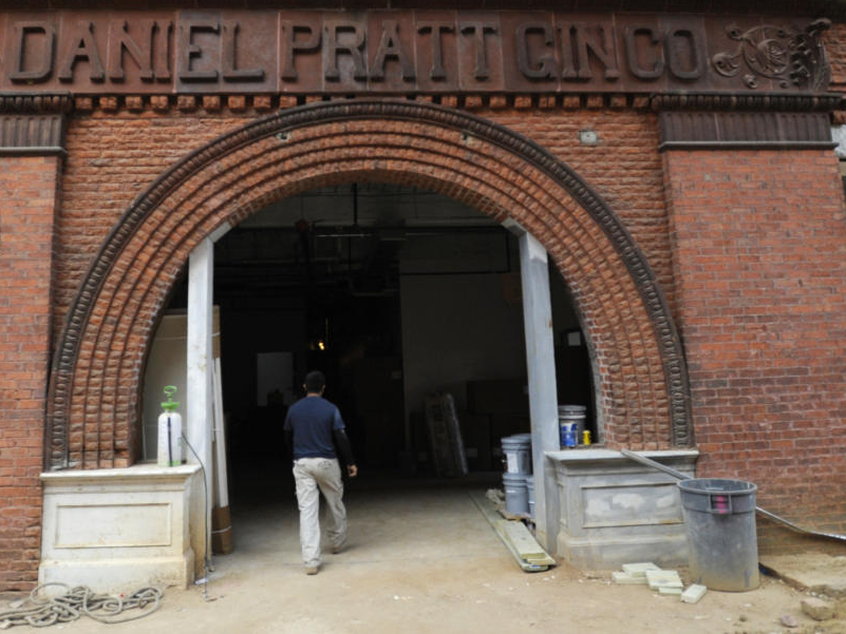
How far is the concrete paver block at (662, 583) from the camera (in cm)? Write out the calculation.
Endpoints: (646, 580), (683, 584)
Real size ≈ 30.3 cm
Apparent size = √((683 - 646)² + (584 - 580)²) = 37 px
Focal length ≈ 600 px
Distance from the camera = focal length · real size / apparent size = 600 · 30.3 / 37 = 491.4 cm
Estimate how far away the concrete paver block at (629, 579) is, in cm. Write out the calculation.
Endpoints: (612, 577), (646, 579)
Real size ≈ 28.3 cm
Apparent size = √((646 - 612)² + (579 - 577)²) = 34 px
Distance from the camera = focal length · real size / apparent size = 600 · 28.3 / 34 = 499.4 cm
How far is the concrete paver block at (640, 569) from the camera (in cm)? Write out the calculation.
Endpoints: (621, 569), (660, 568)
Real size ≈ 32.7 cm
Apparent size = √((660 - 621)² + (569 - 568)²) = 39 px
Distance from the camera = focal length · real size / apparent size = 600 · 32.7 / 39 = 503.1 cm
